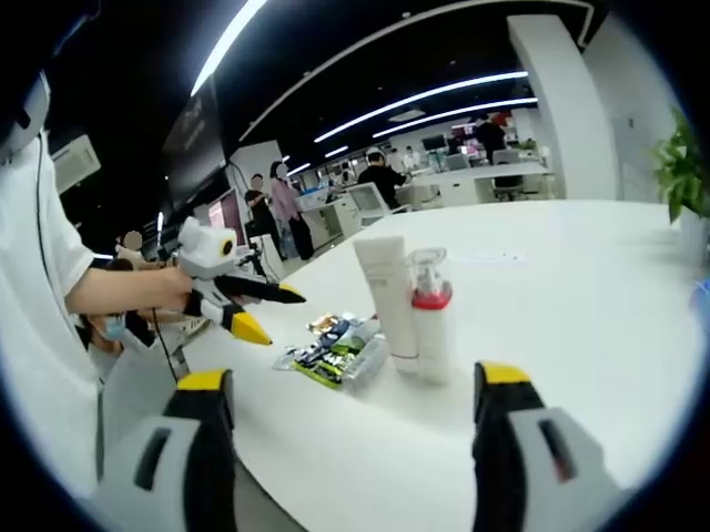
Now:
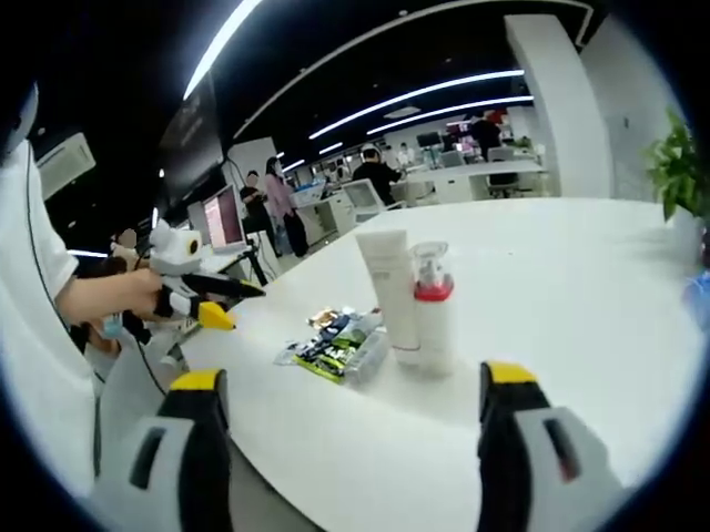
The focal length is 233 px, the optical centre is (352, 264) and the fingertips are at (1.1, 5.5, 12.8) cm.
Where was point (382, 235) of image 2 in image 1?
[378, 242]
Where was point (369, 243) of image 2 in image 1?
[366, 249]
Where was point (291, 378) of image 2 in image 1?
[289, 384]
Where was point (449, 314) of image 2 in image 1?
[447, 322]
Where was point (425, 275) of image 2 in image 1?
[423, 283]
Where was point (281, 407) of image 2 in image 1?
[278, 412]
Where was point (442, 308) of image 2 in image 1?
[439, 317]
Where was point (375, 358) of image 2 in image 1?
[373, 365]
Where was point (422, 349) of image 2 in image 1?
[420, 357]
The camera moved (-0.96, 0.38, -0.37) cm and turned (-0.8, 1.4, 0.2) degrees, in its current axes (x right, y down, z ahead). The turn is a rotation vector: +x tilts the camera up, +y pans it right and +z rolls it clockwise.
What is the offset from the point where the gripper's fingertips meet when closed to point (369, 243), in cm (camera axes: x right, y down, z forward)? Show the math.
In image 1: (366, 249)
Lens distortion: small
Without the rotation = (366, 249) rotated by (0.8, -1.4, -0.2) degrees = (360, 246)
Parallax in x = 360 - 369 = -9 px, too small to triangulate
Depth by eye: about 24.4 cm
Right of the camera = (x - centre x) * depth / focal length = (369 - 352) * 24.4 / 233 = 1.8 cm
Down from the camera = (y - centre y) * depth / focal length = (243 - 264) * 24.4 / 233 = -2.2 cm
From the fingertips = (right, down, depth) - fingertips = (1.8, -2.2, 24.4) - (1.1, 5.5, 12.8) = (0.7, -7.7, 11.6) cm
Between the fingers? no
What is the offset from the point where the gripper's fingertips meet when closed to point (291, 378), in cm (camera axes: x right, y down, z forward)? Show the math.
In image 1: (289, 384)
Lens distortion: too large to triangulate
Depth by eye: about 33.1 cm
Right of the camera: about -9.8 cm
Down from the camera: about 18.2 cm
From the fingertips = (right, down, depth) - fingertips = (-9.8, 18.2, 33.1) - (1.1, 5.5, 12.8) = (-10.9, 12.7, 20.3) cm
Between the fingers? no
